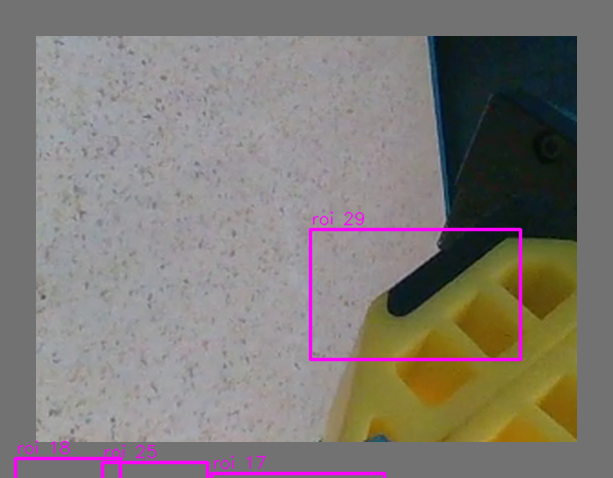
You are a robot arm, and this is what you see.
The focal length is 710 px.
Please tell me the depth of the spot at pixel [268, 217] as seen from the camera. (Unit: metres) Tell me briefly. The spot at pixel [268, 217] sits about 0.403 metres away.
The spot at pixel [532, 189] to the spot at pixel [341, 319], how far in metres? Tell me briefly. It comes to 0.340 metres.
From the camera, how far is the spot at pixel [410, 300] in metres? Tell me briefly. Depth: 0.116 metres.
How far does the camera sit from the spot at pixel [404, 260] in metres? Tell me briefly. Its depth is about 0.589 metres.
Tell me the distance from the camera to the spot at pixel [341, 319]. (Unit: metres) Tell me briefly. Close to 0.483 metres.
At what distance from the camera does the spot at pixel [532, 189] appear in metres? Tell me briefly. Depth: 0.150 metres.
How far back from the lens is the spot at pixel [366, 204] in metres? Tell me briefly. It's 0.523 metres away.
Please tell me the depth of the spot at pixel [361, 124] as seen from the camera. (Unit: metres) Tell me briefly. 0.516 metres from the camera.
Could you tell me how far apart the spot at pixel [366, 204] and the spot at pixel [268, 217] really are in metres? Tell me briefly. 0.137 metres
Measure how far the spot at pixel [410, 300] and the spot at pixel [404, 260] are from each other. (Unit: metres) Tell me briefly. 0.477 metres or so.
